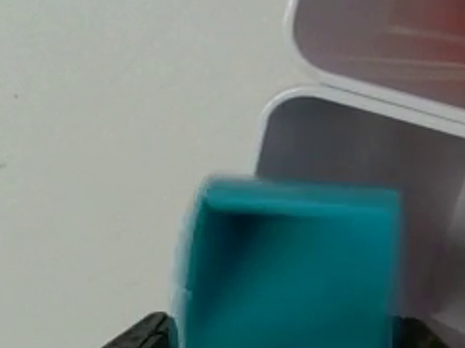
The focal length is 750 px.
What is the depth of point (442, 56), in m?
0.194
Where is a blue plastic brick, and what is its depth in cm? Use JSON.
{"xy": [291, 266], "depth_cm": 13.3}
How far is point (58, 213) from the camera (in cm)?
37.4
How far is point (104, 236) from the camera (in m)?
0.360
